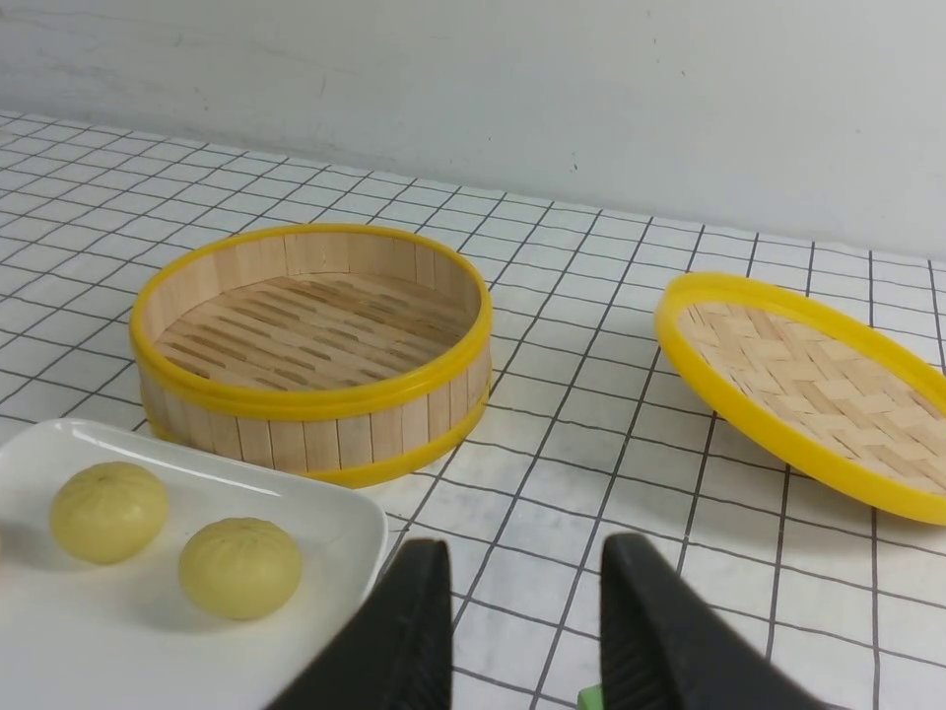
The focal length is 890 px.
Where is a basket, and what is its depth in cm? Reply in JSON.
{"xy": [313, 323], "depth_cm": 61.2}
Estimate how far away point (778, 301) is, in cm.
62.1
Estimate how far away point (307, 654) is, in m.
0.407
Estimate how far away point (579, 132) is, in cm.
82.4
